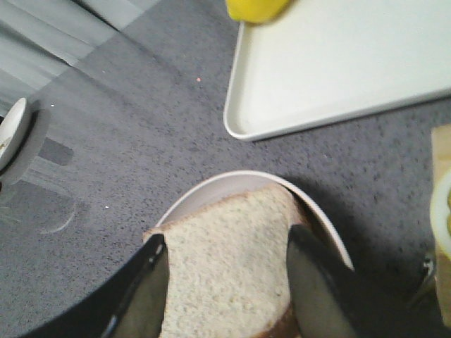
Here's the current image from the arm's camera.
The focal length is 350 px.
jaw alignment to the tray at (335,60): 78 millimetres to the right and 50 millimetres up.
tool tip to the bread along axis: 49 millimetres.
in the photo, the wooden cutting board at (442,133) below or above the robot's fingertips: Above.
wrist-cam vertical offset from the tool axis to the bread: 58 millimetres down.
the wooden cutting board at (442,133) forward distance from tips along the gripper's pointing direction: 67 millimetres.
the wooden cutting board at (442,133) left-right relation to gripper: Right.
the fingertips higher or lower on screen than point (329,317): Higher.
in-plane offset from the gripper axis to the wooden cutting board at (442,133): 103 millimetres to the right and 24 millimetres up.
